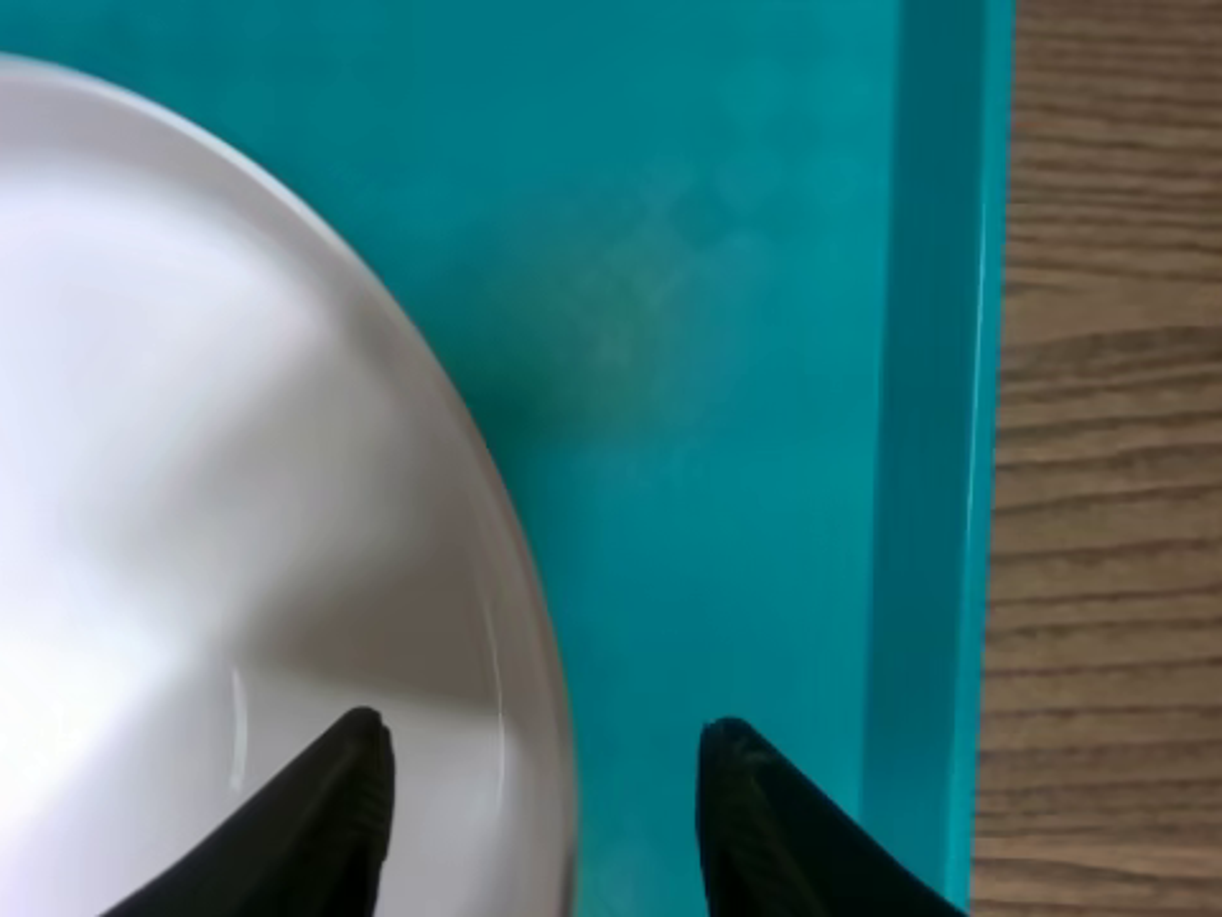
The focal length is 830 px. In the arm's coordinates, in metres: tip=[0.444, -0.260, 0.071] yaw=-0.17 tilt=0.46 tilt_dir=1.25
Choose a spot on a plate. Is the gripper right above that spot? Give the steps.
Plate: at (126, 531)
Where the gripper would land: (520, 630)
Gap right in the image ≈ -0.075 m
Gap up in the image ≈ 0.020 m
Image right, in the arm's axes = (cos(yaw), sin(yaw)) = (cos(-0.17), sin(-0.17)) = (0.986, -0.169)
Image up, in the arm's axes = (-sin(yaw), cos(yaw)) = (0.169, 0.986)
Move = gap right × image right + gap up × image up = -0.075 × (0.986, -0.169) + 0.020 × (0.169, 0.986) = (-0.071, 0.032) m
Goal = tip + move = (0.444, -0.260) + (-0.071, 0.032) = (0.373, -0.228) m
Distance to move = √((-0.071)² + 0.032²) = 0.078 m
Lined up (within 0.02 m)? 0.078 ≥ 0.02, so no
